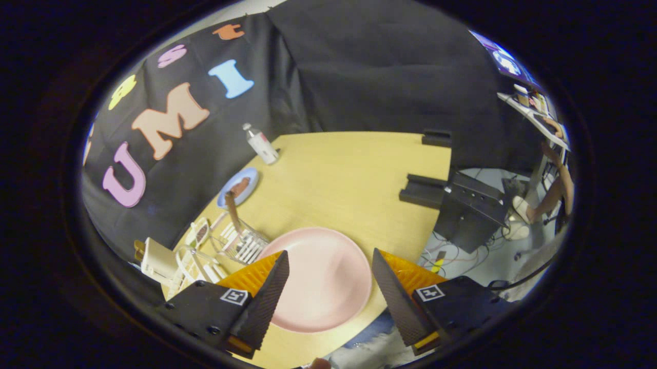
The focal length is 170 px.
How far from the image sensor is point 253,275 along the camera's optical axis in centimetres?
9.3

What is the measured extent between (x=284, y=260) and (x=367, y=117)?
1091 millimetres

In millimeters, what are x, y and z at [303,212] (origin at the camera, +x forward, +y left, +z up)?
(364, 64, -53)

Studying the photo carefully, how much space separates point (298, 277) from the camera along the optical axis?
0.802 feet

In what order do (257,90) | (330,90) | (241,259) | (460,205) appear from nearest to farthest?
(241,259) → (460,205) → (257,90) → (330,90)

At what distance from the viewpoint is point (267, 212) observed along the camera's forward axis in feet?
1.366

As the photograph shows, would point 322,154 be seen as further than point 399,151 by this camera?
Yes

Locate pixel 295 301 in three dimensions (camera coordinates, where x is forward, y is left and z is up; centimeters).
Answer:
(20.9, 5.9, -20.1)

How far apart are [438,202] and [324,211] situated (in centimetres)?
21.7

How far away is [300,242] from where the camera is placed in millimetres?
294

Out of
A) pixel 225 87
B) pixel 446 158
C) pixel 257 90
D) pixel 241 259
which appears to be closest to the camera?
pixel 241 259

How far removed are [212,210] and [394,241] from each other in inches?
27.43

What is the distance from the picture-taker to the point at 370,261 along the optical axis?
22.5cm

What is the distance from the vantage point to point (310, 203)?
37.8cm

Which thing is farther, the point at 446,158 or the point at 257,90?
the point at 257,90

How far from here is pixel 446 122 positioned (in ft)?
2.329

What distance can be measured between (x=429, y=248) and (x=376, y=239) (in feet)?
2.023

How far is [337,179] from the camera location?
0.405 m

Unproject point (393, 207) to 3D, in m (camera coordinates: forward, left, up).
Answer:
(0.282, -0.108, -0.033)

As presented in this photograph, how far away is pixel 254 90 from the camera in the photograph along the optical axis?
29.60 inches

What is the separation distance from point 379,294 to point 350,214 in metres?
0.172

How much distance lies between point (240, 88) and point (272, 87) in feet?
0.722
